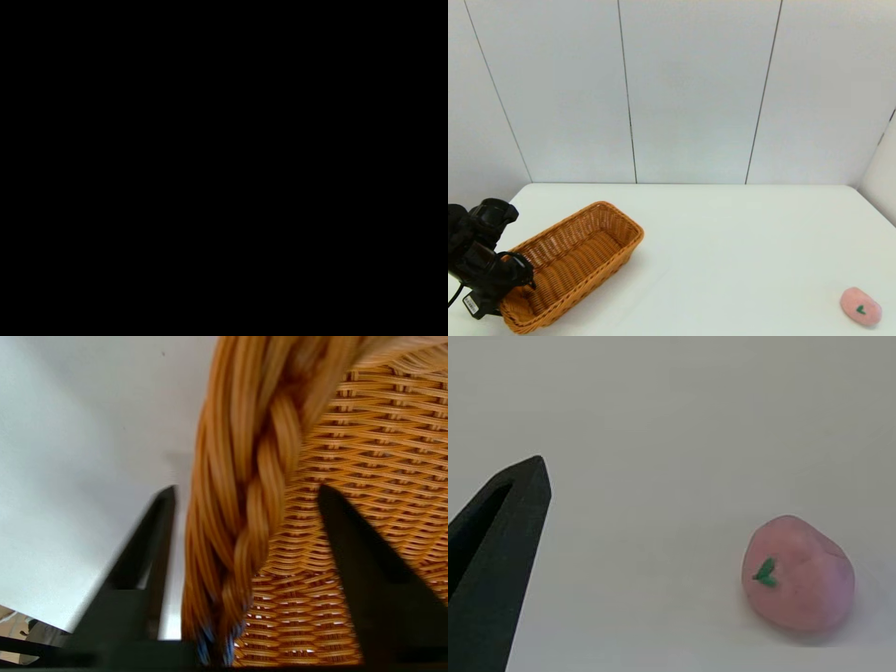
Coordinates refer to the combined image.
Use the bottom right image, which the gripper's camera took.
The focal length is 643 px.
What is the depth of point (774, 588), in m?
0.34
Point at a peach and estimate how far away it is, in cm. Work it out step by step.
Location: (797, 573)
Edge pixels: (747, 547), (850, 613)
Apparent span = sqrt((850 - 747)^2 + (613 - 547)^2) = 122 px
Real span ≈ 6.5 cm
Distance from the camera = focal length * real span / apparent span = 643 * 6.5 / 122 = 34.3 cm
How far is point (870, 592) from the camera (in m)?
0.38
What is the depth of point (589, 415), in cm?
54.3
